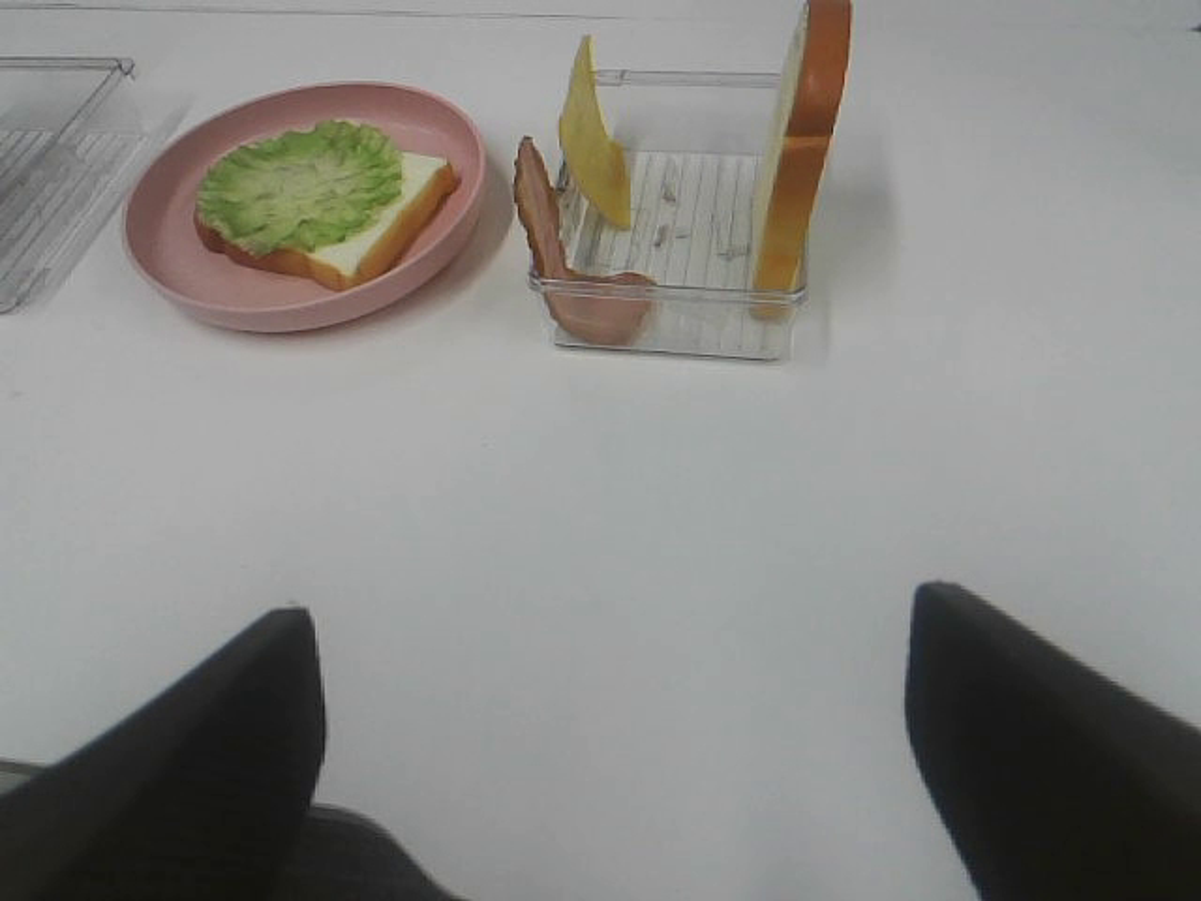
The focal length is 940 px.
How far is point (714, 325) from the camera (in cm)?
45.9
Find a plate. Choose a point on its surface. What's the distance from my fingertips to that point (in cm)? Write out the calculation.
Where the fingertips would meet: at (602, 658), depth ≈ 12.0 cm
Plate: at (228, 295), depth ≈ 51.7 cm
Ahead = object depth − fingertip depth = 51.7 − 12.0 = 39.7 cm
Right of the fingertips ≈ -20.4 cm
Down from the fingertips ≈ -9.7 cm
Total distance = √(ahead² + right² + down²) = √(39.7² + (-20.4)² + (-9.7)²) = 45.7 cm
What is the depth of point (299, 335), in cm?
50.4
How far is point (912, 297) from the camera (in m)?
0.49
